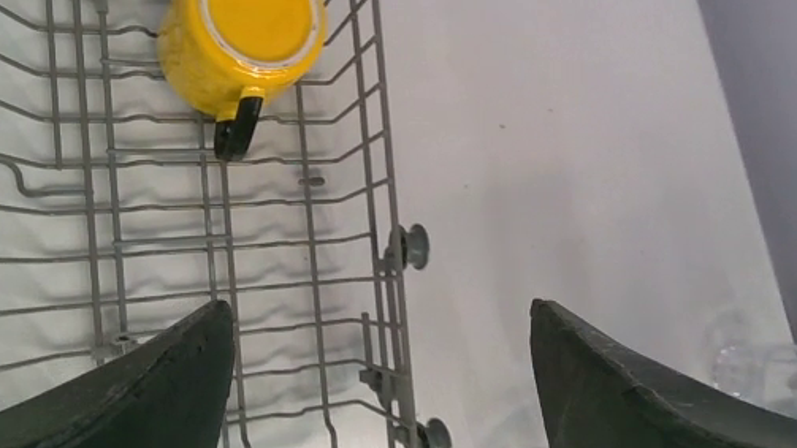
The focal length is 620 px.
The gap between the jaw tips and the dish rack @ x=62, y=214 is about 30.5 centimetres.
The gap from the gripper tips to the yellow mug is around 24.6 centimetres.
